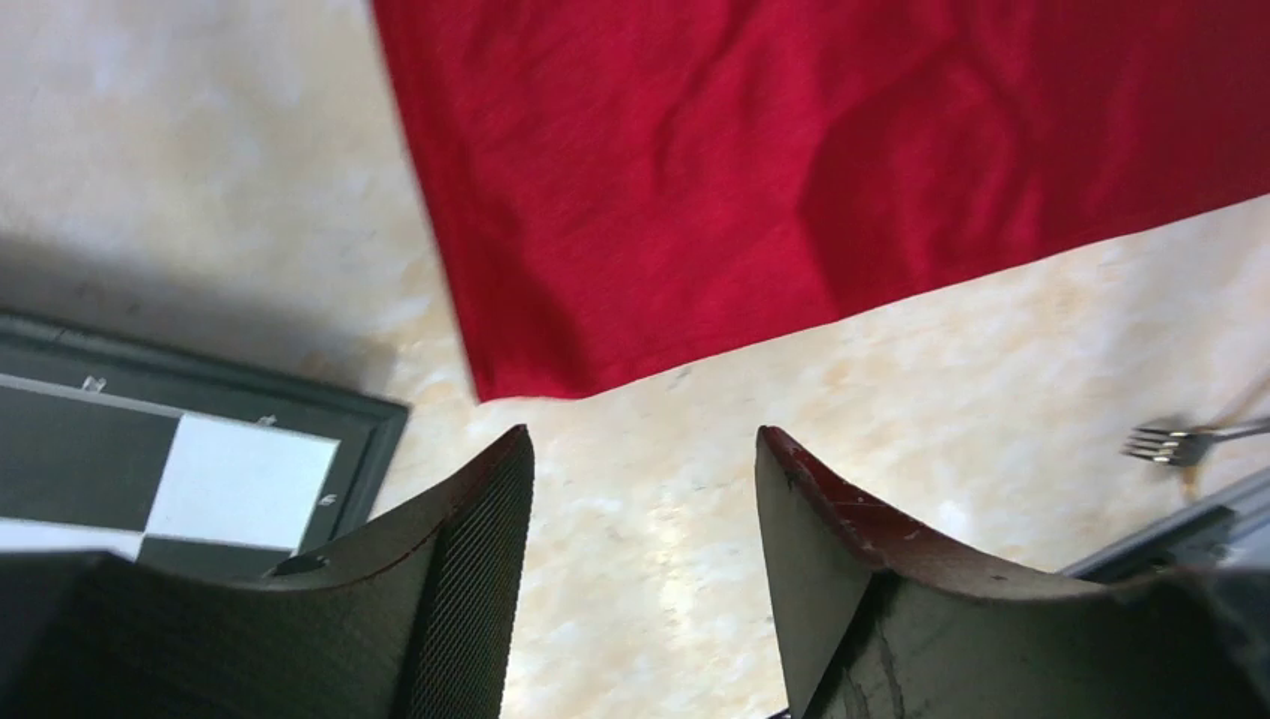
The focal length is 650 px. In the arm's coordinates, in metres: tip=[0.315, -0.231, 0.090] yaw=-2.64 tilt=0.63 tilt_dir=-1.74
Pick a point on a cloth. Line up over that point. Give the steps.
Cloth: at (721, 171)
Spot straight below the gripper: (554, 343)
Offset right in the picture: about 0.057 m
Offset up in the picture: about 0.052 m
Picture right, in the arm's axes = (cos(yaw), sin(yaw)) = (cos(-2.64), sin(-2.64)) = (-0.877, -0.481)
Picture up, in the arm's axes = (-sin(yaw), cos(yaw)) = (0.481, -0.877)
Move = offset right * picture right + offset up * picture up = 0.057 * (-0.877, -0.481) + 0.052 * (0.481, -0.877) = (-0.025, -0.073) m
New position = tip + move = (0.315, -0.231) + (-0.025, -0.073) = (0.290, -0.304) m
Length of the move = sqrt((-0.025)^2 + (-0.073)^2) = 0.077 m
Lined up before moving (within 0.02 m)? 0.077 >= 0.02, so no
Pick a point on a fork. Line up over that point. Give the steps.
Fork: at (1174, 448)
Spot straight below the gripper: (554, 343)
Offset right in the picture: about 0.388 m
Offset up in the picture: about -0.125 m
Picture right, in the arm's axes = (cos(yaw), sin(yaw)) = (cos(-2.64), sin(-2.64)) = (-0.877, -0.481)
Picture up, in the arm's axes = (-sin(yaw), cos(yaw)) = (0.481, -0.877)
Move = offset right * picture right + offset up * picture up = 0.388 * (-0.877, -0.481) + (-0.125) * (0.481, -0.877) = (-0.400, -0.077) m
New position = tip + move = (0.315, -0.231) + (-0.400, -0.077) = (-0.085, -0.308) m
Length of the move = sqrt((-0.400)^2 + (-0.077)^2) = 0.407 m
Lined up before moving (within 0.02 m)? 0.407 >= 0.02, so no
